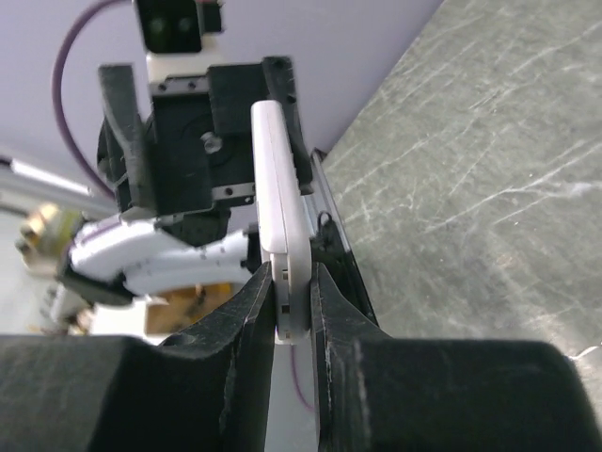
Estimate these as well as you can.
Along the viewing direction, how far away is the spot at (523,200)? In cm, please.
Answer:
That's 36.0 cm.
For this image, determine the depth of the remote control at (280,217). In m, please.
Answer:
The depth is 0.136 m.
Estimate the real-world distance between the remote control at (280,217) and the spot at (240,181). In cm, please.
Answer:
roughly 14.6 cm
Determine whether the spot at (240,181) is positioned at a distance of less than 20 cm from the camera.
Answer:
no
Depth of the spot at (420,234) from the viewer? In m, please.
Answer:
Approximately 0.458 m.
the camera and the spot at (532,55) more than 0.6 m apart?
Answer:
no
